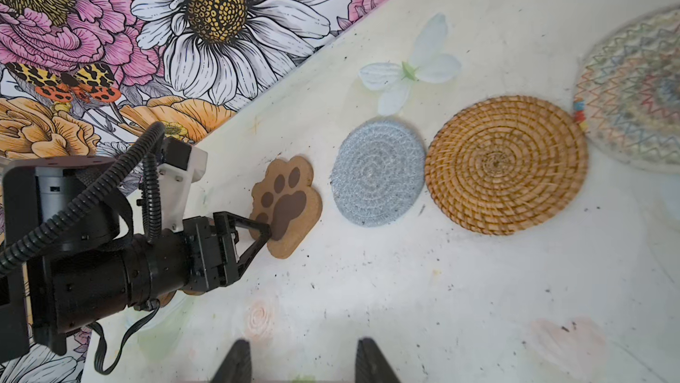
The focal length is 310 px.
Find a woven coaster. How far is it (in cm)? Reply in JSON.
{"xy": [506, 166], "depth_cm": 23.7}
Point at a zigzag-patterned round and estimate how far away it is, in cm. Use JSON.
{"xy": [663, 107], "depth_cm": 19.1}
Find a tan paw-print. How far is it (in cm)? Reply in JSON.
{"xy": [288, 205], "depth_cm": 38.1}
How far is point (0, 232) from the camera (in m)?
0.67
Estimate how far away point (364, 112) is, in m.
0.36
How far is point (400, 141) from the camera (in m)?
0.30
